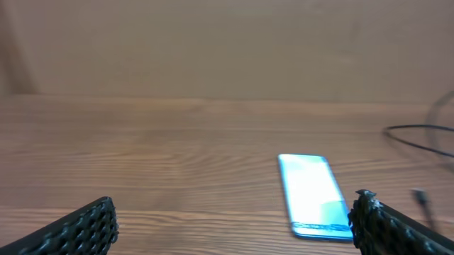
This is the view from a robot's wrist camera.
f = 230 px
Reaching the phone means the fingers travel 12 cm right, 15 cm down and 15 cm forward.
